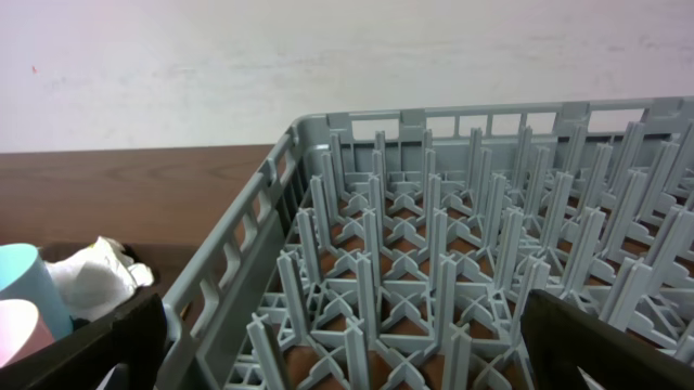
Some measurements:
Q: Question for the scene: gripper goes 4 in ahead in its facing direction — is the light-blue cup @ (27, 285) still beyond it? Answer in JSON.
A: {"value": true}
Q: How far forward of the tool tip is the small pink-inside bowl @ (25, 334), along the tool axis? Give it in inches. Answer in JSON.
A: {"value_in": 3.1}
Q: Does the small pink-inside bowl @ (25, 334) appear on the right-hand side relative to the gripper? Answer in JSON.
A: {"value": false}
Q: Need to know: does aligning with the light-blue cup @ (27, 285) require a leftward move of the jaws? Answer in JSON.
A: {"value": true}
